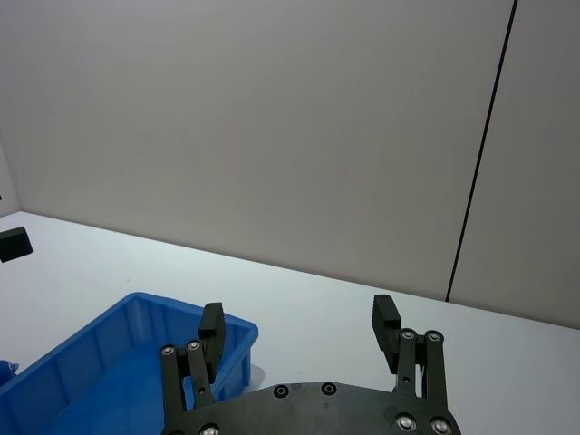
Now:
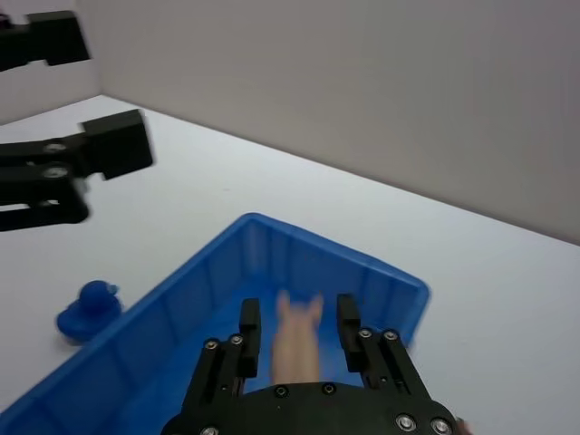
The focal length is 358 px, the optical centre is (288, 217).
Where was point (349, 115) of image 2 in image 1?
[226, 213]
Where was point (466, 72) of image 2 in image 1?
[295, 178]
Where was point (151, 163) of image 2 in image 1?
[31, 253]
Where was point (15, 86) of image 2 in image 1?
out of view
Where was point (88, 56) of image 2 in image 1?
[0, 199]
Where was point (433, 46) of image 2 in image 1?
[272, 163]
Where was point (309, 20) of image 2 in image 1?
[187, 148]
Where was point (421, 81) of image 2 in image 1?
[270, 185]
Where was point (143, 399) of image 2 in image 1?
out of view
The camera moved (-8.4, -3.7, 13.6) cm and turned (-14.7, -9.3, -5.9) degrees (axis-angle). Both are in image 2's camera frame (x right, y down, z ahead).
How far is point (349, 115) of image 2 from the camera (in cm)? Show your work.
Match in image 1: (226, 213)
Lens distortion: small
Without the rotation = (226, 213) rotated by (14.7, 9.3, 5.9) degrees = (289, 116)
Parallax in x = 289 − 349 = -60 px
Pixels from centre = 289 − 288 = 1 px
Depth = (focal length × move right − pixels from centre × move ahead) ÷ parallax = (358 × (-8.4) − 1 × 13.6) ÷ (-60) = (-3007.2 − 13.6) ÷ (-60) = -3020.8 ÷ (-60) = 50.3 cm
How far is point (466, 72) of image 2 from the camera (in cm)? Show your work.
Match in image 1: (295, 178)
Lens distortion: small
Without the rotation = (295, 178) rotated by (14.7, 9.3, 5.9) degrees = (366, 83)
Parallax in x = 366 − 466 = -100 px
Pixels from centre = 366 − 288 = 78 px
Depth = (focal length × move right − pixels from centre × move ahead) ÷ parallax = (358 × (-8.4) − 78 × 13.6) ÷ (-100) = (-3007.2 − 1060.8) ÷ (-100) = -4068 ÷ (-100) = 40.7 cm
